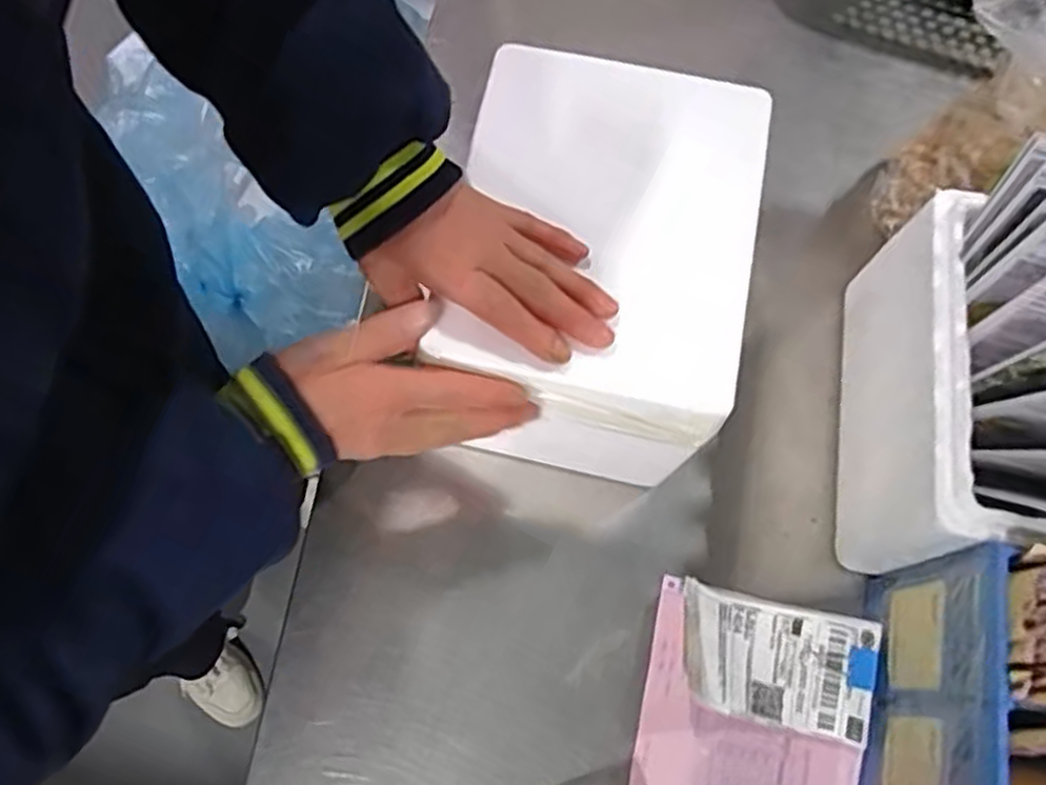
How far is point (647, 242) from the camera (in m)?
0.423
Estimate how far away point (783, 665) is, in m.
0.466
